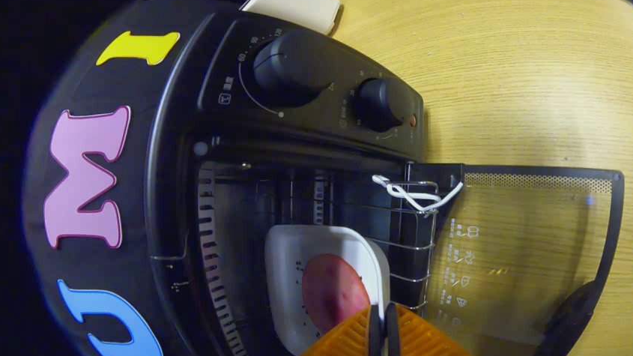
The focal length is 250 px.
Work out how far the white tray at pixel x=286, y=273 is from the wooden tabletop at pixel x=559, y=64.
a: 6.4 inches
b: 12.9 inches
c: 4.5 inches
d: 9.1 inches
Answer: b
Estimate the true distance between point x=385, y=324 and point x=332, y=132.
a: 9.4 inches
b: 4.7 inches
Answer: b
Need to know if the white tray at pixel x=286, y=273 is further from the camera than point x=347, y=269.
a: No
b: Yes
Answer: b
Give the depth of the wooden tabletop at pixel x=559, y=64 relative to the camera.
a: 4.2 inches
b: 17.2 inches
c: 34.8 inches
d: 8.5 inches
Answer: a
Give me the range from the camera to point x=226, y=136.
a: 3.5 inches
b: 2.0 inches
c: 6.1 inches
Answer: a
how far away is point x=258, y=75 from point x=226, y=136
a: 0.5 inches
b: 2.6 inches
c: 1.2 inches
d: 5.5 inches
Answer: c
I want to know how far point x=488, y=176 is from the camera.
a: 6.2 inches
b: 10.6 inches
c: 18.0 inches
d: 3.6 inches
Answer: a
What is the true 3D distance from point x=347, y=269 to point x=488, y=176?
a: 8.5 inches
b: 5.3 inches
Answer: b
